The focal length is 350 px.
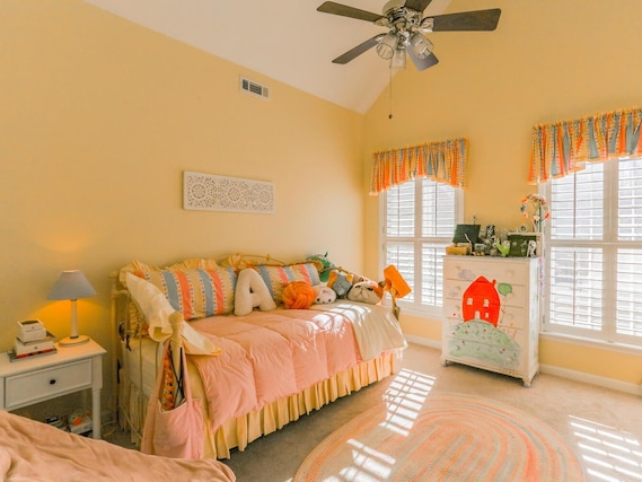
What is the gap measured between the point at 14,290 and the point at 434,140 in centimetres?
388

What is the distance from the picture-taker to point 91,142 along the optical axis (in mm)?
2487

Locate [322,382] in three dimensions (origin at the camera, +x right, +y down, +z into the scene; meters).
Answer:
(0.01, 1.04, 2.57)

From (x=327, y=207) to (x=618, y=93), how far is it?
2.87 m

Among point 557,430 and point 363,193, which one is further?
point 363,193

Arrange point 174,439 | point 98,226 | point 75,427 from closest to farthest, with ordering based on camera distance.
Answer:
point 174,439 → point 75,427 → point 98,226

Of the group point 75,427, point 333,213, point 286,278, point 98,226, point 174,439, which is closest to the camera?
point 174,439

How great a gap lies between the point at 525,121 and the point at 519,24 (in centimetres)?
93

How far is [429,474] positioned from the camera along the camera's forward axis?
1.87m

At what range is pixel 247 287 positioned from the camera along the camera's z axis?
9.42 ft

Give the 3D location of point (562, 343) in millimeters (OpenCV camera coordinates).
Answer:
(2221, 943, 3127)

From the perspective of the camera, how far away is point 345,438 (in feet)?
7.25

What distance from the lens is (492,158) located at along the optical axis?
11.5ft

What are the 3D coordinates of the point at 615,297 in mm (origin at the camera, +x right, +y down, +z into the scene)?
(2501, 478, 2873)

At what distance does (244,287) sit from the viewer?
2848 millimetres

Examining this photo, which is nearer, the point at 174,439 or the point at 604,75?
the point at 174,439

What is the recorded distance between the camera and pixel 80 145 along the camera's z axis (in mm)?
2444

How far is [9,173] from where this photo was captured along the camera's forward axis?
2.18 meters

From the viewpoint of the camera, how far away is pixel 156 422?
1.65m

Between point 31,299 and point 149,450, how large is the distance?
132cm

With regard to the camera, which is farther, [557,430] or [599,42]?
[599,42]

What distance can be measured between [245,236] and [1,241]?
1714mm

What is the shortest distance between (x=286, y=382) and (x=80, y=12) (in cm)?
281
